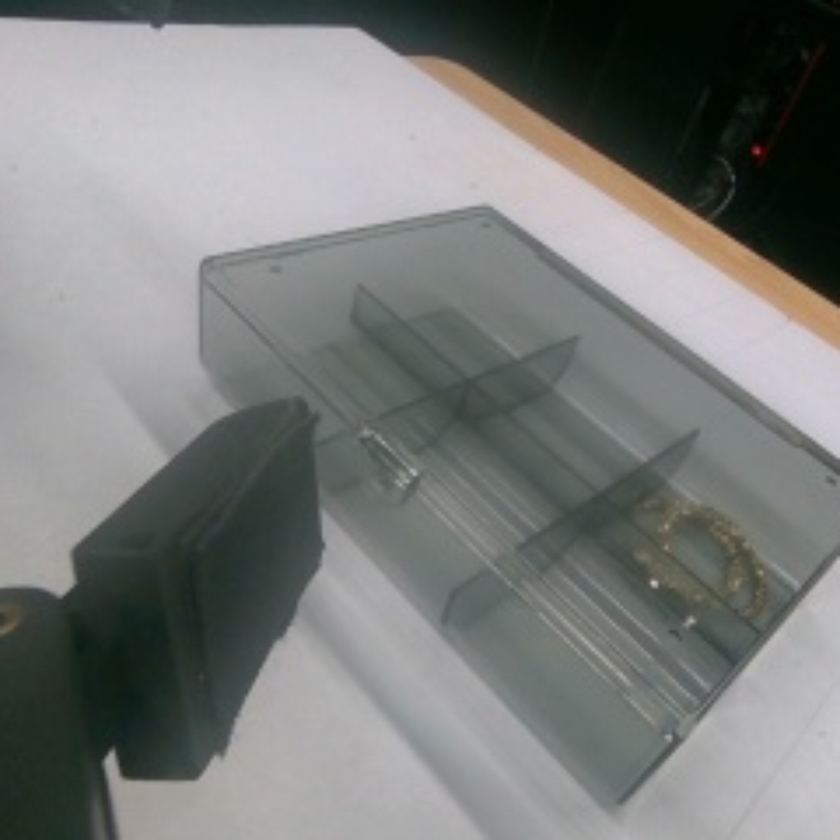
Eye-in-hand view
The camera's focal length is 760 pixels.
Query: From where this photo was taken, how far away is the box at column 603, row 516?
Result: 24.5 cm.
